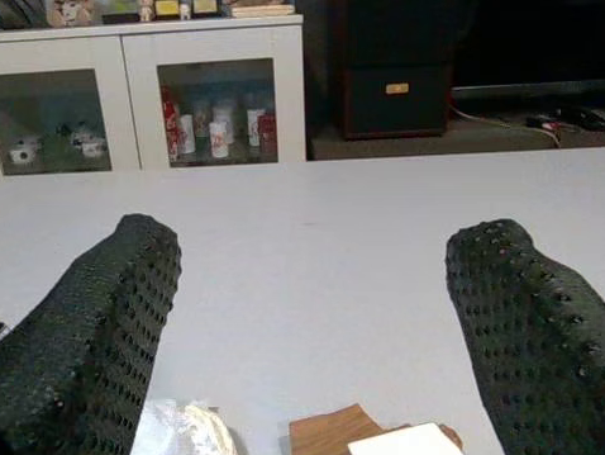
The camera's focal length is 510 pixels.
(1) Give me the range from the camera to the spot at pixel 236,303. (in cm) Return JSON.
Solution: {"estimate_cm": 38.3}
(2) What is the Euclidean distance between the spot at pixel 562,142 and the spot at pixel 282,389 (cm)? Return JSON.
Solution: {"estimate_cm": 105.2}
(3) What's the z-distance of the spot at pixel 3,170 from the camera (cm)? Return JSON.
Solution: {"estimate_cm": 108.3}
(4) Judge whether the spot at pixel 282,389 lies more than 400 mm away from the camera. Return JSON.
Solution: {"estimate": false}
